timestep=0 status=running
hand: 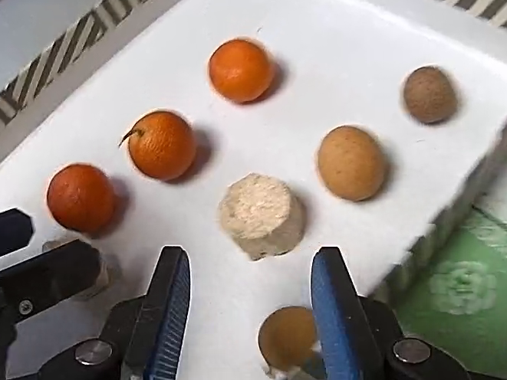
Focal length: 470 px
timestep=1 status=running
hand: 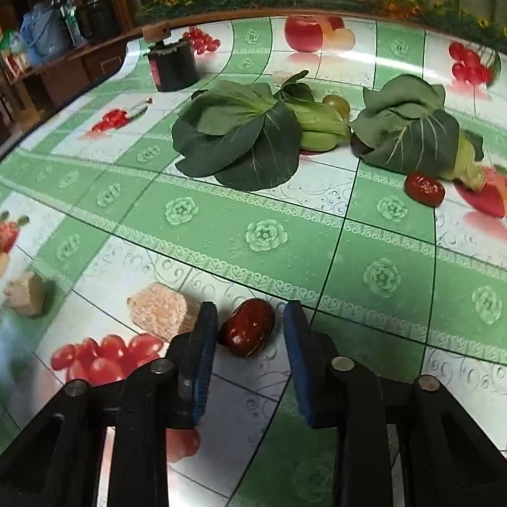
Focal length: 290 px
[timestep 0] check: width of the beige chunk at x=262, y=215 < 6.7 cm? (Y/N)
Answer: Y
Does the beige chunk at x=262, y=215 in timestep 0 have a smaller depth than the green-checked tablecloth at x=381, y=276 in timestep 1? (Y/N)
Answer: N
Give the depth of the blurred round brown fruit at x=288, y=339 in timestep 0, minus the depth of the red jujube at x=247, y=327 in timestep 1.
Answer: 3.3 cm
